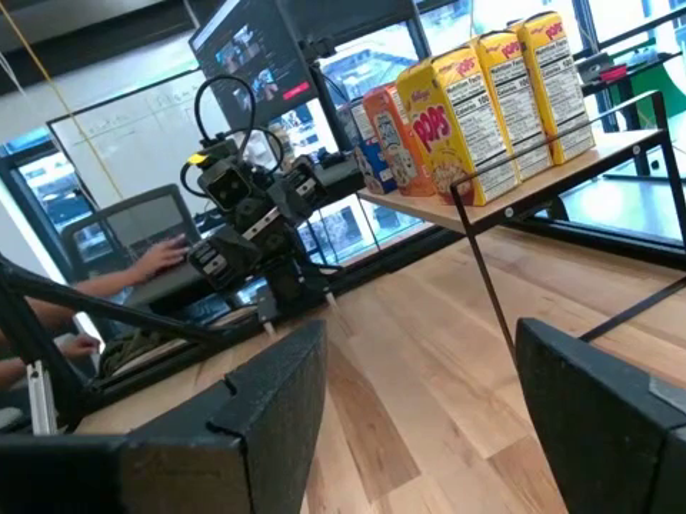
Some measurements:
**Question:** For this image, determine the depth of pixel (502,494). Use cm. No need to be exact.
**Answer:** About 29 cm.

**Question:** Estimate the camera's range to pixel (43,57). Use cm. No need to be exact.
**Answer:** I'd say 316 cm.

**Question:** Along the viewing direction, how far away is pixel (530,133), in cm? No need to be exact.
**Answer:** Its depth is about 39 cm.

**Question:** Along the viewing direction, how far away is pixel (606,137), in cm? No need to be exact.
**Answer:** 41 cm or so.

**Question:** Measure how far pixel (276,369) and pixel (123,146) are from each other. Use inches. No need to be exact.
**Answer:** Around 143 in.

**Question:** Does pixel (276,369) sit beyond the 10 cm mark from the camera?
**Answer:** no

